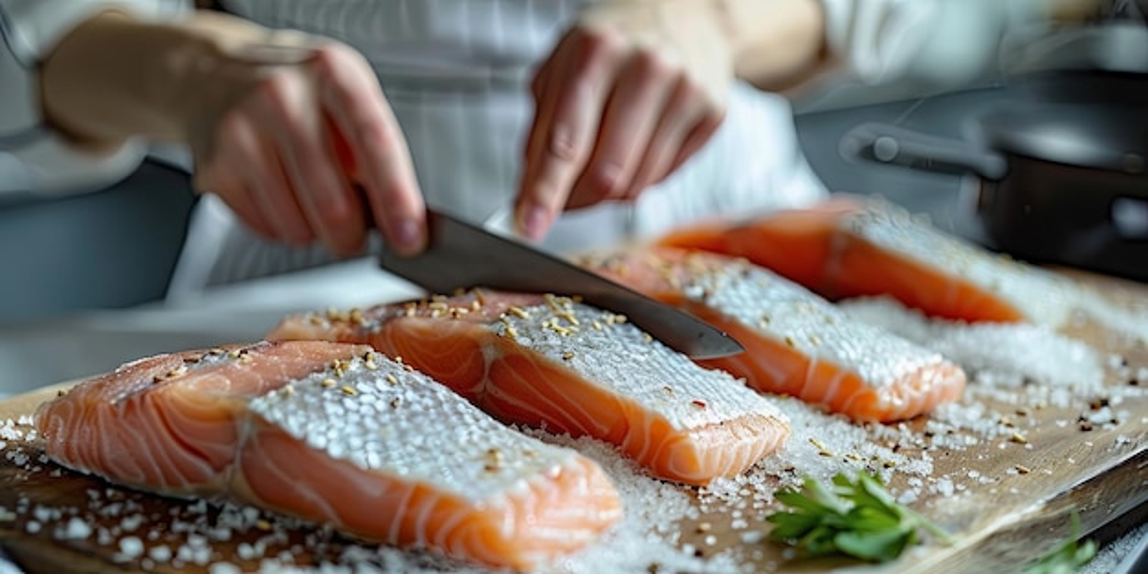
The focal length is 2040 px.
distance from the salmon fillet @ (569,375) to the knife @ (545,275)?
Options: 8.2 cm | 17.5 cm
8.2 cm

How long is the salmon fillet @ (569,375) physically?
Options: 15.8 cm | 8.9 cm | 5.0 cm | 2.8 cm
15.8 cm

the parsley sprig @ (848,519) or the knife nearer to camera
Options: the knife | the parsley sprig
the parsley sprig

